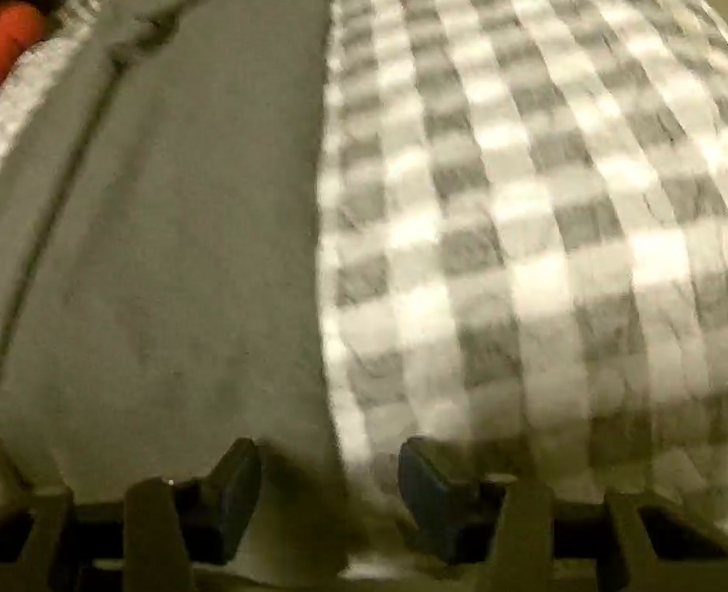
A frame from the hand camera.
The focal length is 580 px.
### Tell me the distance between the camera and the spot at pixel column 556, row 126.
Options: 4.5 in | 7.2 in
7.2 in

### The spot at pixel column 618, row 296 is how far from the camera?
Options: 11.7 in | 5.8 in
5.8 in

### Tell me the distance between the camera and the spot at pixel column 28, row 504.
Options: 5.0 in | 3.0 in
3.0 in

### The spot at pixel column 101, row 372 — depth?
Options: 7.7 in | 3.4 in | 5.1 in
7.7 in

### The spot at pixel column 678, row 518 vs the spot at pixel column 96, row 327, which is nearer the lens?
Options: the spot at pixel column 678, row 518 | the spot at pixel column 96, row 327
the spot at pixel column 678, row 518

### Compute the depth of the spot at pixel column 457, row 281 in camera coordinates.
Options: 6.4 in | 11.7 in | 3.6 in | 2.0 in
6.4 in

